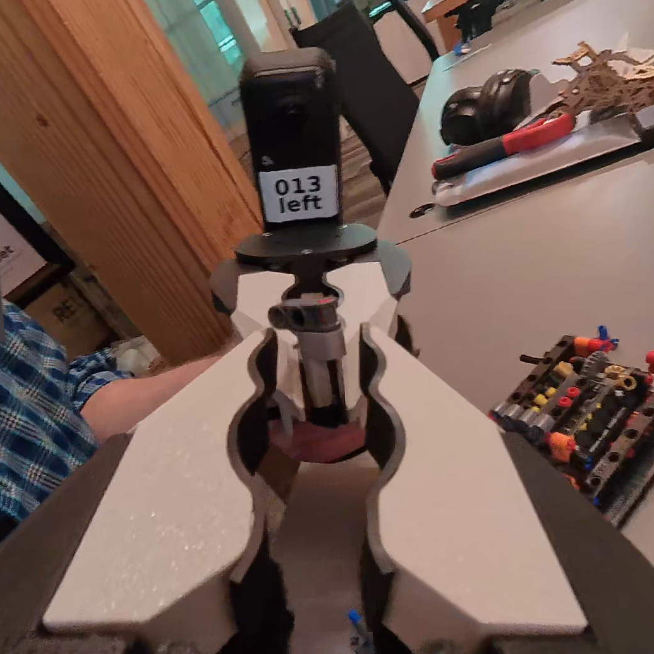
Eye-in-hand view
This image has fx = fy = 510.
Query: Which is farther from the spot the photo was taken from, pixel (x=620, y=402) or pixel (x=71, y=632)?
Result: pixel (x=620, y=402)
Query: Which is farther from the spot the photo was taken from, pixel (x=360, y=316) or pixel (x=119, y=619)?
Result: pixel (x=360, y=316)
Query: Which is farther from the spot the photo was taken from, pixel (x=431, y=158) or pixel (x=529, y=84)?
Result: pixel (x=431, y=158)
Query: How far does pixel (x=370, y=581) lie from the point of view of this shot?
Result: 72 millimeters
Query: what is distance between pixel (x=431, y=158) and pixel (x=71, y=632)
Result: 872 millimeters
